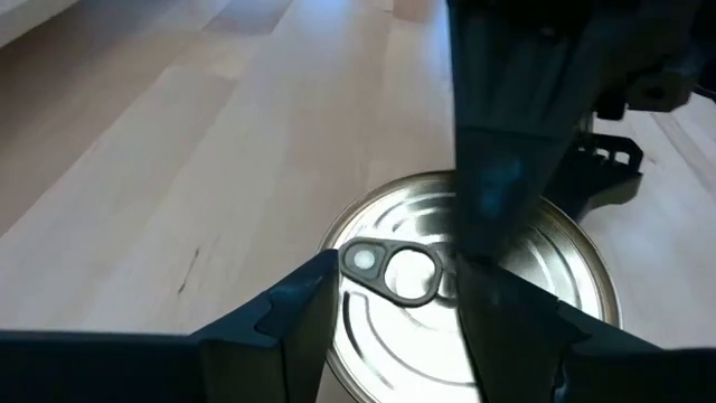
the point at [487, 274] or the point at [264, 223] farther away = The point at [264, 223].
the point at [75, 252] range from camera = 13.4cm.
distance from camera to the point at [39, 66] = 19.2cm.
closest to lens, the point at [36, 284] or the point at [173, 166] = The point at [36, 284].
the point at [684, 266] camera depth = 18.1cm.
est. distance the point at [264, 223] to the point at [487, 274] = 10.0cm.
